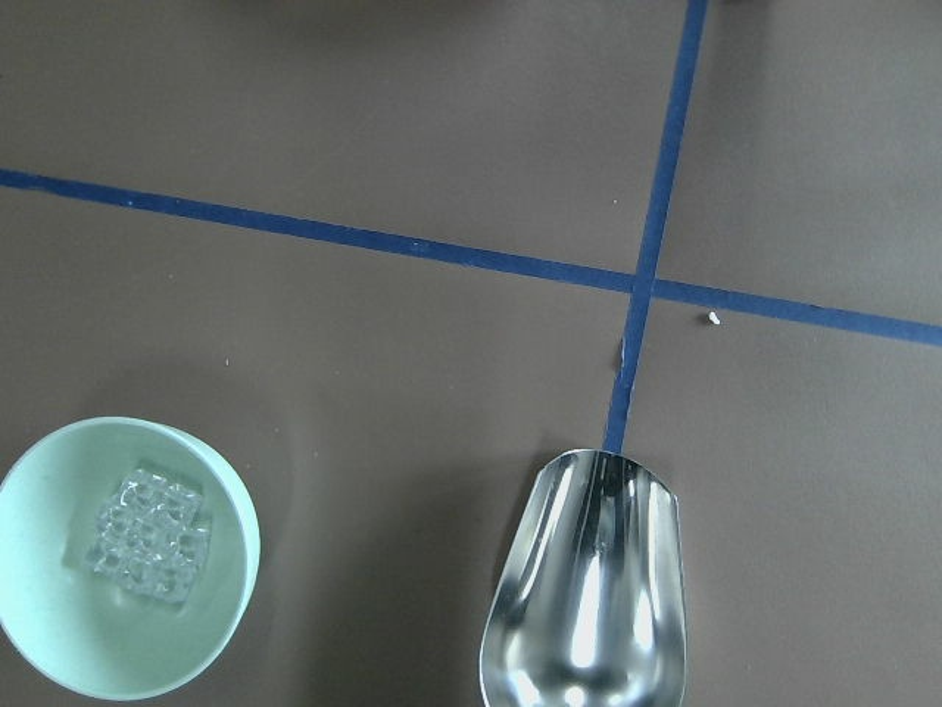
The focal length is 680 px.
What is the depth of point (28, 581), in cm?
34.7
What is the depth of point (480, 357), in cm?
36.5
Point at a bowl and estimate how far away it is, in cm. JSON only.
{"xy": [109, 641], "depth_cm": 35.1}
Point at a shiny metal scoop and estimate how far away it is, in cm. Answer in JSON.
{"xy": [586, 629], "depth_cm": 33.2}
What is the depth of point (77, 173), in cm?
38.6
